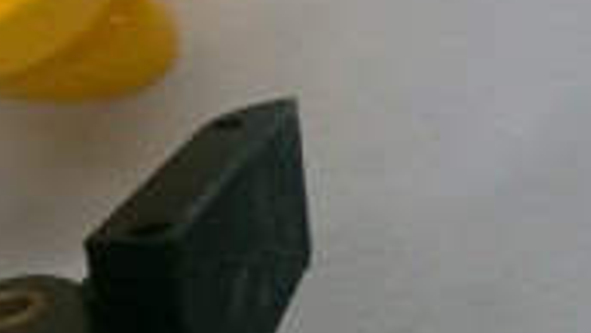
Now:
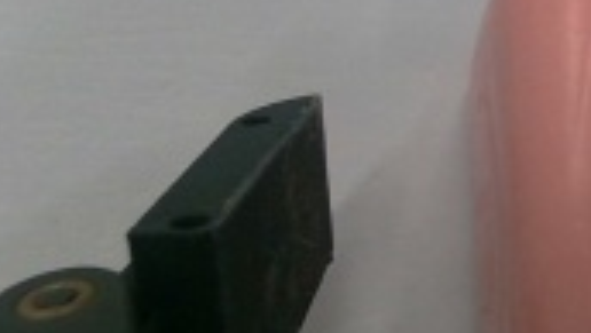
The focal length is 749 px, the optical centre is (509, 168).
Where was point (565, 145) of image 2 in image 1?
out of view
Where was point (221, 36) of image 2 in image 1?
out of view
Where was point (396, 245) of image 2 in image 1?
out of view
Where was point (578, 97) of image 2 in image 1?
out of view
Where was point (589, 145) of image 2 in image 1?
out of view
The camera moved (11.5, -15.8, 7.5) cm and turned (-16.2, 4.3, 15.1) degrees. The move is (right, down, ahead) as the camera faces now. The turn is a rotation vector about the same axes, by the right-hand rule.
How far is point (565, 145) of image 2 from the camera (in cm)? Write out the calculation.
In image 1: out of view, so can't triangulate
Estimated depth ≈ 8.2 cm
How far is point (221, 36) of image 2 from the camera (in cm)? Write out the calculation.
In image 1: out of view, so can't triangulate
Estimated depth ≈ 13.1 cm
